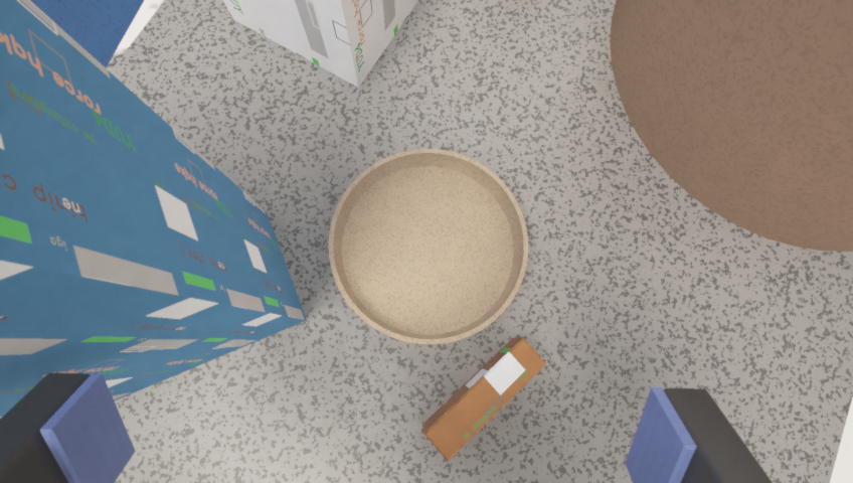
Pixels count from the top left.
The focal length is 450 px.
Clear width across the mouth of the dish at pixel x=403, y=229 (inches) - 3.1 inches
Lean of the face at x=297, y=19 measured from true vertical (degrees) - 0 degrees
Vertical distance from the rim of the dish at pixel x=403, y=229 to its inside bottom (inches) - 0.4 inches
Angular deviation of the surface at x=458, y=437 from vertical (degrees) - 90 degrees
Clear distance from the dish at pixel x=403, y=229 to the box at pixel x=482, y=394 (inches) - 0.5 inches
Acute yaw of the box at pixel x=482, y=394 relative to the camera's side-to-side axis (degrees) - 42 degrees
